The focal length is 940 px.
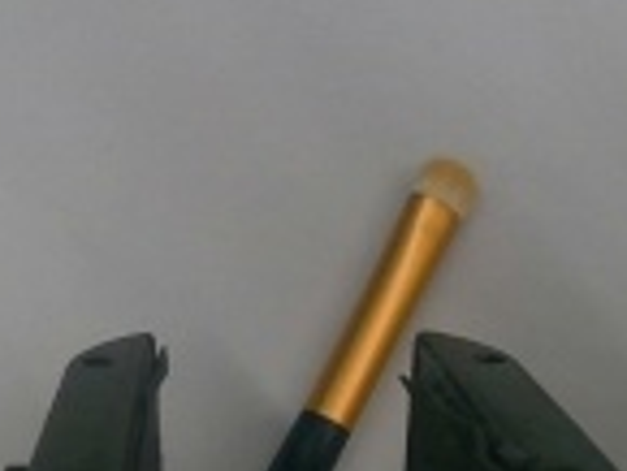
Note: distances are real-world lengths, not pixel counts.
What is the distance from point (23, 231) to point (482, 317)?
0.222 ft

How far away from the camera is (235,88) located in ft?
0.479

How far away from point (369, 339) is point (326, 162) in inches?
1.14

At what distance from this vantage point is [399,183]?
0.145 m

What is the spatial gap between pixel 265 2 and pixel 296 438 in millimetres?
69

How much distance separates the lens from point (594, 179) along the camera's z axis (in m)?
0.149

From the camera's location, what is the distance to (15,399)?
0.415 ft

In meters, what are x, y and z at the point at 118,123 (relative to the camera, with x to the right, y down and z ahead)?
(-0.030, -0.017, 0.142)

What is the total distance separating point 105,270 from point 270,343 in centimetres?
2.6

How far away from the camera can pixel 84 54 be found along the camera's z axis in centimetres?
14.5

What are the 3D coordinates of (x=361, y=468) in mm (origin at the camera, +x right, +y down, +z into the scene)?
(6, 33, 130)

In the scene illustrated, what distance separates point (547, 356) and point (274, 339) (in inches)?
1.55

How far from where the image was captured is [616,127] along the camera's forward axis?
152mm

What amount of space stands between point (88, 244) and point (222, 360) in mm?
26

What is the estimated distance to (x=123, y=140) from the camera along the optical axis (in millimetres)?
141

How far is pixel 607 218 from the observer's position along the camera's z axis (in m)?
0.147

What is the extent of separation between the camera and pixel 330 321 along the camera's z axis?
0.136 m

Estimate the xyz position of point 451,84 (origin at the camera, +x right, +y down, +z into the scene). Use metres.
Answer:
(0.020, -0.023, 0.151)
